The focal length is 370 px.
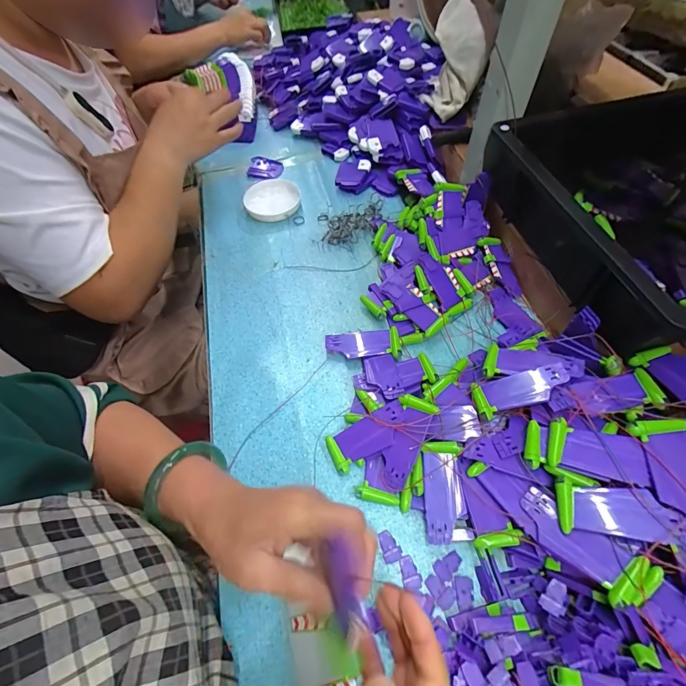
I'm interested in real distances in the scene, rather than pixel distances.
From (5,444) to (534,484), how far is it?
39.3cm

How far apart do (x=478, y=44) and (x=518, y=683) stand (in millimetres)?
769

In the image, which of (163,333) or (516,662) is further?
(163,333)

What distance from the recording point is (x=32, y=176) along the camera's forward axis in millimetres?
397

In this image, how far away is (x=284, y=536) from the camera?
0.736ft

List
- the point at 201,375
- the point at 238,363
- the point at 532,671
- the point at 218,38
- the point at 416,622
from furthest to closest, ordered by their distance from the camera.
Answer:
the point at 218,38, the point at 201,375, the point at 238,363, the point at 532,671, the point at 416,622

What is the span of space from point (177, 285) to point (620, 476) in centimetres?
72.5

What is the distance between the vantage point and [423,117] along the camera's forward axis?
24.54 inches

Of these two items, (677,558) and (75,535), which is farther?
(677,558)

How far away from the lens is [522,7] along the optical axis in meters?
0.357

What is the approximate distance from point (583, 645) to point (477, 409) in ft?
0.620

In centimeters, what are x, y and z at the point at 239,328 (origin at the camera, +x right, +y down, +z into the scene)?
(-13.8, -2.0, 48.6)

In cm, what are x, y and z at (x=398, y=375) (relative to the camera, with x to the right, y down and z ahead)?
(6.3, 3.7, 41.0)

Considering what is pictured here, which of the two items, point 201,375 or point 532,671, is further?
point 201,375

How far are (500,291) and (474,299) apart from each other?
37 millimetres

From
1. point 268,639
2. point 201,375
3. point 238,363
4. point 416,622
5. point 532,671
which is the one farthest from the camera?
point 201,375

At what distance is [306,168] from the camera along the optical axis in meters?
0.671

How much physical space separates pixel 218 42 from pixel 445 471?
1.123m

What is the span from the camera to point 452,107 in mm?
592

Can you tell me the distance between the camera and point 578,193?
485mm

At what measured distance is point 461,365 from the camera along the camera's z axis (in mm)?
421

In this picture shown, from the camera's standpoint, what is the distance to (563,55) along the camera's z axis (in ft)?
1.785

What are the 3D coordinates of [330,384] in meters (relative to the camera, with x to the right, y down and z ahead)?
(-0.014, 0.049, 0.436)
